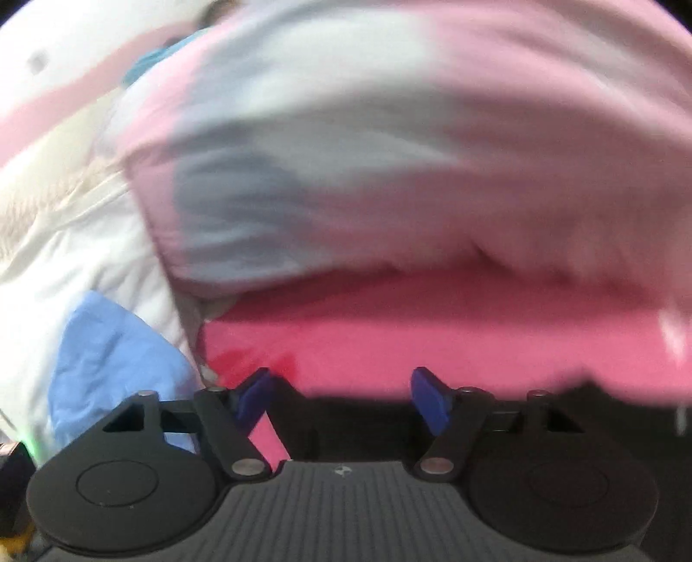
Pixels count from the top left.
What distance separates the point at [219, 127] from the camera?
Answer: Roughly 197 millimetres
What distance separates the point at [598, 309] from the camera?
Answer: Roughly 235 millimetres
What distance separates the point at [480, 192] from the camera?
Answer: Roughly 198 millimetres
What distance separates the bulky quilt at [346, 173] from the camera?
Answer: Roughly 197 millimetres
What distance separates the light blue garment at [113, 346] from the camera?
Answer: Roughly 231 millimetres
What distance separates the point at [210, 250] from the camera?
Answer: Roughly 293 millimetres
